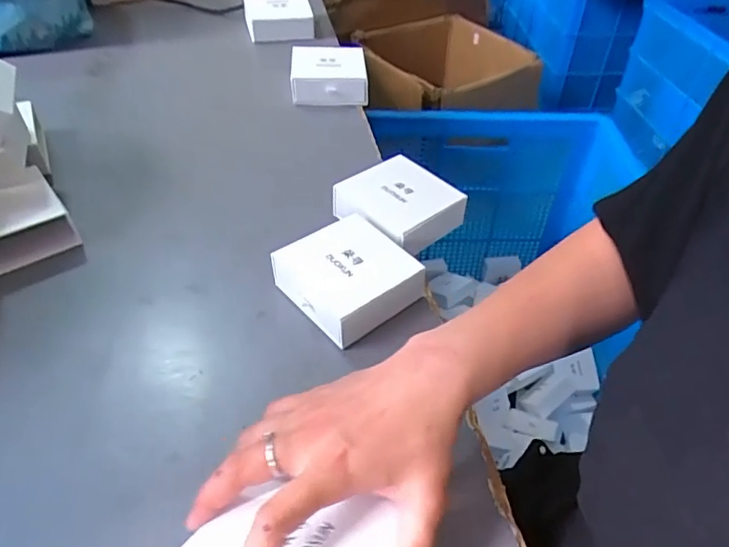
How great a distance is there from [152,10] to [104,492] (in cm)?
83.0

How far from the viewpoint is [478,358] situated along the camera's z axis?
12.86 inches

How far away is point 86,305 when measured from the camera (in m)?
0.48

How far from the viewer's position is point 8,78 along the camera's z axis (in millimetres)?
520

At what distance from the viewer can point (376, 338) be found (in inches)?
17.83

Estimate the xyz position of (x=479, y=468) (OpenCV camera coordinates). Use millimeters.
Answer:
(79, 133, 376)

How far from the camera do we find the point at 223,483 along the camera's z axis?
12.11 inches

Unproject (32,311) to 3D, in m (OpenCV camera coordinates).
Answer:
(-0.266, 0.031, 0.473)

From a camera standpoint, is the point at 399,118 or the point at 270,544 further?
the point at 399,118

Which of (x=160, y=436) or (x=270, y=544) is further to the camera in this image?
(x=160, y=436)

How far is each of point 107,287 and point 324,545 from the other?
0.31 meters

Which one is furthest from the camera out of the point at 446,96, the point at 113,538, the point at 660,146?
the point at 660,146

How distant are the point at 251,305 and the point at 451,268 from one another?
100.9 cm

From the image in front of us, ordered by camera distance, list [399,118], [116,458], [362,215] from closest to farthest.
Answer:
[116,458], [362,215], [399,118]

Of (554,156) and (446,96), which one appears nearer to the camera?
(554,156)

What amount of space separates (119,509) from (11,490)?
0.07 metres

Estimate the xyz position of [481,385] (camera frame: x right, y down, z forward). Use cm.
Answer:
(7.0, 6.7, 32.7)

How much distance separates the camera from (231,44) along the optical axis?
0.87 meters

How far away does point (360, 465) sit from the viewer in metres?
0.29

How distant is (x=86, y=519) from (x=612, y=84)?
244.4cm

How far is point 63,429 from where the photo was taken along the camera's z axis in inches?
15.93

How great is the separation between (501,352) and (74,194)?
17.94 inches

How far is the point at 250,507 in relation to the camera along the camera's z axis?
12.56 inches
